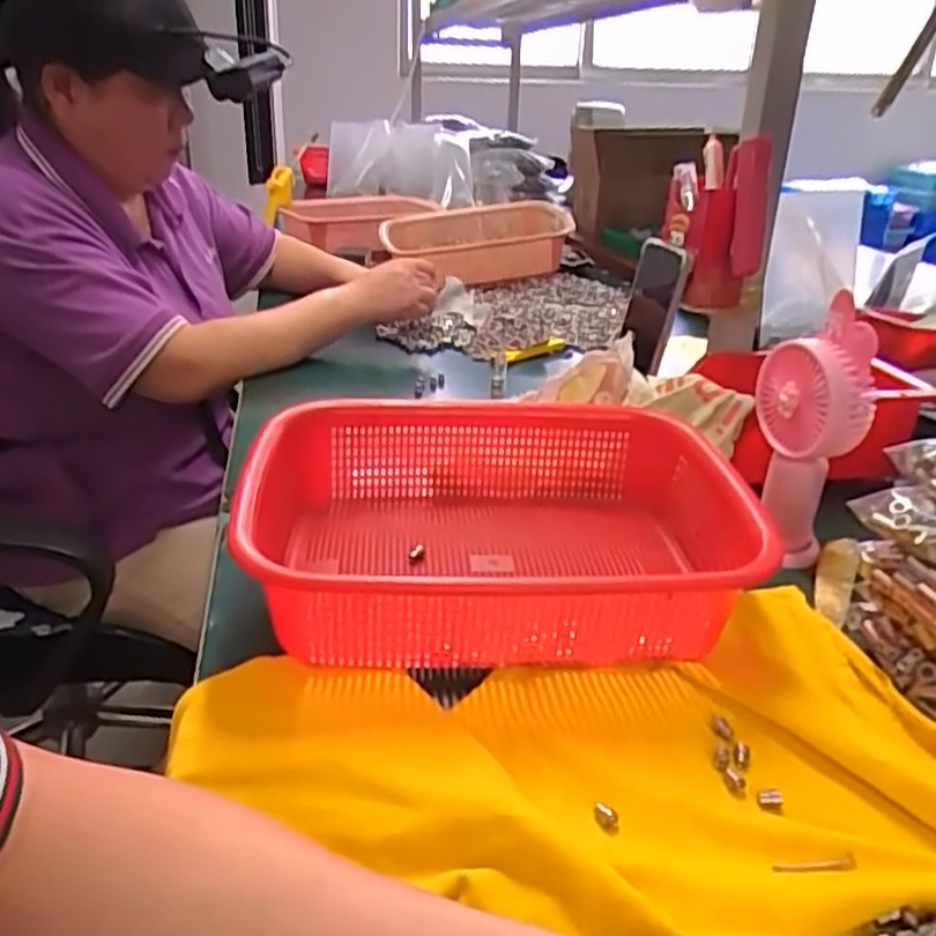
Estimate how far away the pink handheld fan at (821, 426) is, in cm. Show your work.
Edge pixels: (846, 290), (786, 567)
Real span ≈ 18.6 cm
Apparent span = √((846 - 786)² + (567 - 290)²) = 283 px
Focal length ≈ 790 px
Depth = focal length × real span / apparent span = 790 × 18.6 / 283 = 51.9 cm
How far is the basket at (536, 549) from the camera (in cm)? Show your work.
Edge pixels: (227, 531), (777, 535)
Real span ≈ 33.2 cm
Apparent span = √((777 - 227)² + (535 - 531)²) = 550 px
Depth = focal length × real span / apparent span = 790 × 33.2 / 550 = 47.7 cm
